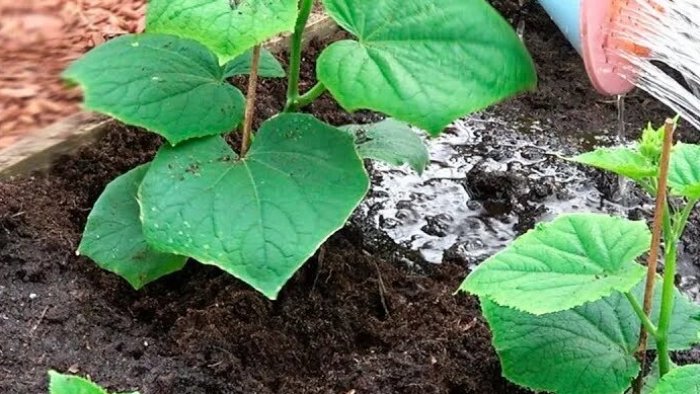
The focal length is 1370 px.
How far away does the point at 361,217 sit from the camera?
9.45ft

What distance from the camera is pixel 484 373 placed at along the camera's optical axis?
7.88 feet

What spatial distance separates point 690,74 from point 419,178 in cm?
62

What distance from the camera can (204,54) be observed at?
98.0 inches

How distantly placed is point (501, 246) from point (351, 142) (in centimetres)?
60

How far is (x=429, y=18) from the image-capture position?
2316mm

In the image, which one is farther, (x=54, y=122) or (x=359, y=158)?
(x=54, y=122)

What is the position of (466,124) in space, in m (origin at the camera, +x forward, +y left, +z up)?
(3.22, -0.27, 0.17)

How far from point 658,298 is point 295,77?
0.75 meters

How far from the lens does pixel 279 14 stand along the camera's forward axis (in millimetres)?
2172

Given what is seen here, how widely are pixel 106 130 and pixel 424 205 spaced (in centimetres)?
69

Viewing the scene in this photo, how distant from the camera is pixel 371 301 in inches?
101

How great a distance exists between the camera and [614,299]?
219 centimetres

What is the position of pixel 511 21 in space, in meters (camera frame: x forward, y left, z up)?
(3.52, -0.41, 0.45)

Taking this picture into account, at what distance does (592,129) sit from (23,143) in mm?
1299

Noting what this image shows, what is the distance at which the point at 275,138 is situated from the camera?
239 cm

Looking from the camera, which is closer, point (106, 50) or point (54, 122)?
point (106, 50)

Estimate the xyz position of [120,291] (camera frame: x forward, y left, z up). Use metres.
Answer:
(2.56, 0.43, -0.18)

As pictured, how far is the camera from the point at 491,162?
3075 mm

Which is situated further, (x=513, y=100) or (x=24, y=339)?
(x=513, y=100)

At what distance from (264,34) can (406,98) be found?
9.8 inches
